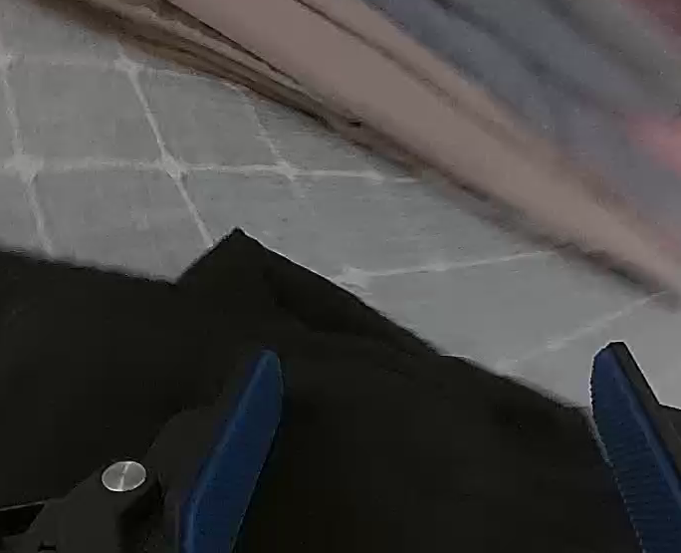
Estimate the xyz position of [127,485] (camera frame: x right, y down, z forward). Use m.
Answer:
(-0.032, 0.031, 0.083)

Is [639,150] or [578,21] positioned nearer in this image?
[578,21]

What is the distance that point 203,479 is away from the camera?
3.51 inches

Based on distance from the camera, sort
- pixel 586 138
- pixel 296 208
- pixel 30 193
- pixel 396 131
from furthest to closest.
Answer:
pixel 586 138 > pixel 396 131 > pixel 296 208 > pixel 30 193

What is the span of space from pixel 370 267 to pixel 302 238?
1.62 inches

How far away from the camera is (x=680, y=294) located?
1.984 feet

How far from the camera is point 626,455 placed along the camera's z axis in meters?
0.096

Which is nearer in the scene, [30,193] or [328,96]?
[30,193]

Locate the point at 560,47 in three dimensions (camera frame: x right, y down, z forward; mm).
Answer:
(161, -169, 411)

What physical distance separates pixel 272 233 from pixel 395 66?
15.3 cm

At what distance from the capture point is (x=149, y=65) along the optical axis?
0.308 metres

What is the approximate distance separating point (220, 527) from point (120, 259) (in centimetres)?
15.9

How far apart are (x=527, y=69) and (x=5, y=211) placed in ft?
1.200

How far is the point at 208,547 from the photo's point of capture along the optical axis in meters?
0.084

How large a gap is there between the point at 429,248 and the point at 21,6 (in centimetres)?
27.3

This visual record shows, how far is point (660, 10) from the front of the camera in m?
0.393

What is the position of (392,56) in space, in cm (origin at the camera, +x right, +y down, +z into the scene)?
(3.1, -13.9, 37.1)

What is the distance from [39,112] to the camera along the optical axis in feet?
0.795

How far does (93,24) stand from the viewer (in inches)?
11.71

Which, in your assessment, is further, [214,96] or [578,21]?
[578,21]

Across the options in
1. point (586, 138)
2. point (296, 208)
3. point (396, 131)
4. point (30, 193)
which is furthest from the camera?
point (586, 138)

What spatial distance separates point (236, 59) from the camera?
330 millimetres

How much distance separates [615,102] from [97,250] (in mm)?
415
